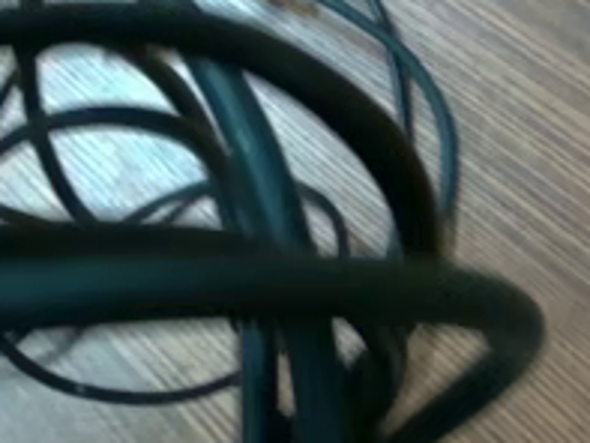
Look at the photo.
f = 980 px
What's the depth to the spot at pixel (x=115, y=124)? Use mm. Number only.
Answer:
312
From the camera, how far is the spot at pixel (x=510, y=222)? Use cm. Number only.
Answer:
27.9
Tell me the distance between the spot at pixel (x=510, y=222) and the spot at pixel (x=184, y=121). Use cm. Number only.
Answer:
10.2
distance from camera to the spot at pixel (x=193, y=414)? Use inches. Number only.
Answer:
11.0
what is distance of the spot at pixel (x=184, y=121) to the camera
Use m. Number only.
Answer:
0.307
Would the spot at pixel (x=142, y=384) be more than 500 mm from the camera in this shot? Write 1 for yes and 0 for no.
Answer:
0
